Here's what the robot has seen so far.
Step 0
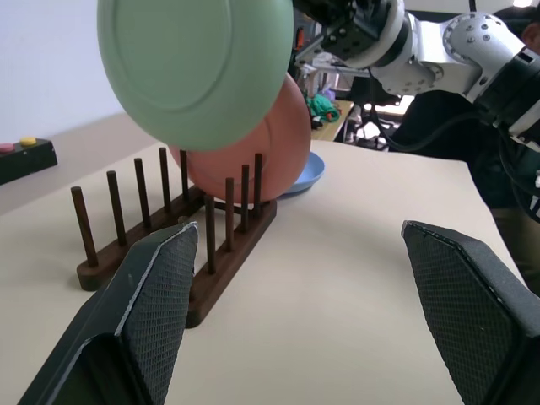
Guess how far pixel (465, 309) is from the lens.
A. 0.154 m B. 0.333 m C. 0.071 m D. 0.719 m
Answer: C
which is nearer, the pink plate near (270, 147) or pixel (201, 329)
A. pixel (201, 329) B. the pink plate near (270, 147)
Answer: A
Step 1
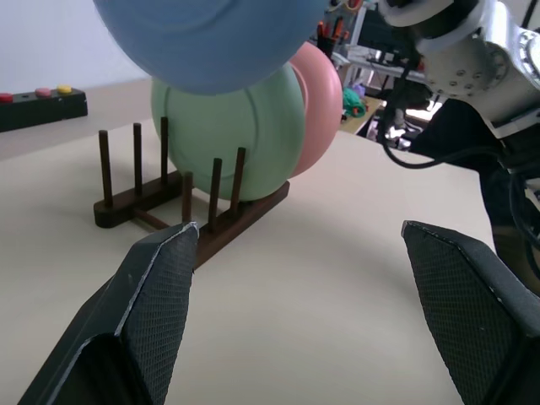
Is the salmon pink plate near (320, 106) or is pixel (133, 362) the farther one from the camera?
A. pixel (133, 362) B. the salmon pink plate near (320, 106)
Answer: B
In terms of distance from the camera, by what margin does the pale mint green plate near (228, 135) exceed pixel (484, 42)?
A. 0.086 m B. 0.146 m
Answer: A
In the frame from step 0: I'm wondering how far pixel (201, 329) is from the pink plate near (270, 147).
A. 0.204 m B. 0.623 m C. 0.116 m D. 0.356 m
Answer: A
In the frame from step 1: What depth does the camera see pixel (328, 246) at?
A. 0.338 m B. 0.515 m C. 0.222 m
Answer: A
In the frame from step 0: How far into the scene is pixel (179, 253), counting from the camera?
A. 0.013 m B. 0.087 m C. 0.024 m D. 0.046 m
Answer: B
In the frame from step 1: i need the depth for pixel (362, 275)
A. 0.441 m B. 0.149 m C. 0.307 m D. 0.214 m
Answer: C
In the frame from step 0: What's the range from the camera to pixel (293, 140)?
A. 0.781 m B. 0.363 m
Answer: B
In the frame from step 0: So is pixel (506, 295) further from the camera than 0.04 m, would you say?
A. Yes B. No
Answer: A
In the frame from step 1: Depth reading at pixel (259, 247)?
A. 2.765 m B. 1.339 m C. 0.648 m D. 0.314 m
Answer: D
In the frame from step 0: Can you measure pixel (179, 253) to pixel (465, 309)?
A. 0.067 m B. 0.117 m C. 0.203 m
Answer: A
